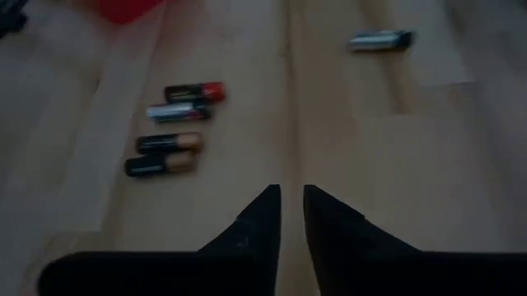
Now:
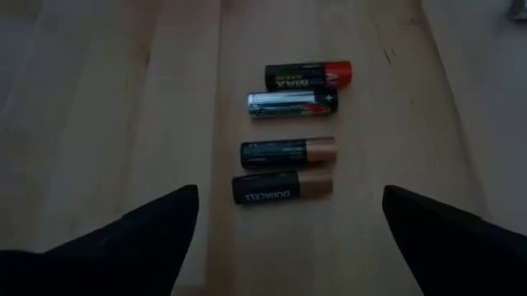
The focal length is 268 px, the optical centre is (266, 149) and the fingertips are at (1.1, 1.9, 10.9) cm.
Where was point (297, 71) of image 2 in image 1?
[186, 90]
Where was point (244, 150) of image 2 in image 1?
[138, 141]
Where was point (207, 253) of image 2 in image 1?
[106, 210]
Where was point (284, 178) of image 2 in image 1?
[159, 158]
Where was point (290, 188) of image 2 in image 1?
[161, 164]
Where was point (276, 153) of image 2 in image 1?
[158, 143]
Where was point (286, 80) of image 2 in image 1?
[178, 96]
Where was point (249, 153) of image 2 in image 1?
[141, 143]
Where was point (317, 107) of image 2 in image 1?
[194, 114]
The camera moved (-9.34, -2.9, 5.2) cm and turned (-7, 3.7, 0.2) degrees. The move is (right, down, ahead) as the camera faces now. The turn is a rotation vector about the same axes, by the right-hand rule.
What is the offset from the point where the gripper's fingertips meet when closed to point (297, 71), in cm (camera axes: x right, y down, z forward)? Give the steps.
In image 1: (186, 90)
Lens distortion: small
Without the rotation = (186, 90) rotated by (7, -3.7, -0.2) degrees = (163, 53)
Shift in x = 163 - 297 = -134 px
Pixels from centre = 163 - 266 = -103 px
Depth = (focal length * move right - pixels from centre * move ahead) / shift = (268 * (-9.34) - (-103) * 5.2) / (-134) = (-2503.12 - (-535.6)) / (-134) = -1967.52 / (-134) = 14.7 cm
Right of the camera = (x - centre x) * depth / focal length = (297 - 266) * 14.7 / 268 = 1.7 cm
Down from the camera = (y - centre y) * depth / focal length = (71 - 149) * 14.7 / 268 = -4.3 cm
From the fingertips = (right, down, depth) - fingertips = (1.7, -4.3, 14.7) - (1.1, 1.9, 10.9) = (0.6, -6.2, 3.8) cm
Between the fingers? no
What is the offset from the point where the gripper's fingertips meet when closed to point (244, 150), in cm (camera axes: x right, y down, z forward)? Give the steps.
In image 1: (138, 141)
Lens distortion: small
Without the rotation = (138, 141) rotated by (7, -3.7, -0.2) degrees = (114, 108)
Shift in x = 114 - 244 = -130 px
Pixels from centre = 114 - 266 = -152 px
Depth = (focal length * move right - pixels from centre * move ahead) / shift = (268 * (-9.34) - (-152) * 5.2) / (-130) = (-2503.12 - (-790.4)) / (-130) = -1712.72 / (-130) = 13.2 cm
Right of the camera = (x - centre x) * depth / focal length = (244 - 266) * 13.2 / 268 = -1.1 cm
Down from the camera = (y - centre y) * depth / focal length = (150 - 149) * 13.2 / 268 = 0.0 cm
From the fingertips = (right, down, depth) - fingertips = (-1.1, 0.0, 13.2) - (1.1, 1.9, 10.9) = (-2.2, -1.9, 2.3) cm
Between the fingers? no
